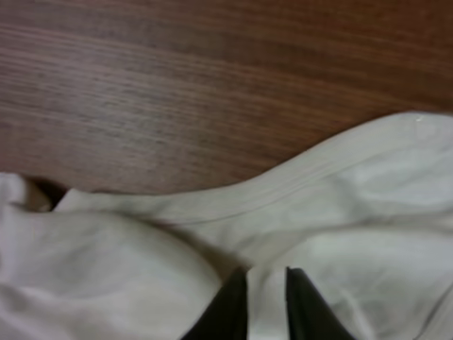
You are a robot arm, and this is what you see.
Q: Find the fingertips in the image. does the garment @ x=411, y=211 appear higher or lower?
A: higher
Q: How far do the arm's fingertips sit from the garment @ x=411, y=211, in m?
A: 0.073 m
